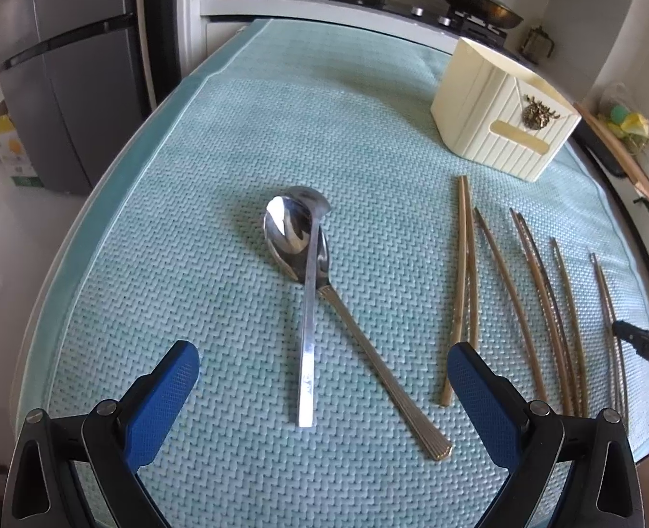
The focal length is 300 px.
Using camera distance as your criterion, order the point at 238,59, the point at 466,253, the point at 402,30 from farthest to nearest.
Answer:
the point at 402,30
the point at 238,59
the point at 466,253

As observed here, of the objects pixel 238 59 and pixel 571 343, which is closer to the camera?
pixel 571 343

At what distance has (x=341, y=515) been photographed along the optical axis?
123 mm

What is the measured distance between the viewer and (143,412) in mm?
66

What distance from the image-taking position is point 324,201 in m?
0.230

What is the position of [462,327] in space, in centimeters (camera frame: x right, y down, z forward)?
(10.0, 4.6, 19.8)

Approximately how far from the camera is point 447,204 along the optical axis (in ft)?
0.879

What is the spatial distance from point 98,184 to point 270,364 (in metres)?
0.235

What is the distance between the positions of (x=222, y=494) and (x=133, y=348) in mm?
102

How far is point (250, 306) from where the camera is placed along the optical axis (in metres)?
0.184

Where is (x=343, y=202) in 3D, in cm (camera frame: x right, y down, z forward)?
(1.6, -5.1, 24.5)

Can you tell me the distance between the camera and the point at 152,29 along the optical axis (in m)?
0.489

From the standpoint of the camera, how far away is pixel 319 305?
7.60 inches

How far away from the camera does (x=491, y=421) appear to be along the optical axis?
2.86 inches

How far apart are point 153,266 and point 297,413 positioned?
13.7cm

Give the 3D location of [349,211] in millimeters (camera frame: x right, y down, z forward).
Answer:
(21, -43, 241)

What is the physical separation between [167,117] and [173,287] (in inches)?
8.76

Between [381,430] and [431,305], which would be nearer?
[381,430]

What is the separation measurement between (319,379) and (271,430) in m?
0.042

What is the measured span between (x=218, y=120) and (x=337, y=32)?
467 millimetres

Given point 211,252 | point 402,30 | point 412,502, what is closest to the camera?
point 412,502

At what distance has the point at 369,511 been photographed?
12.5 centimetres
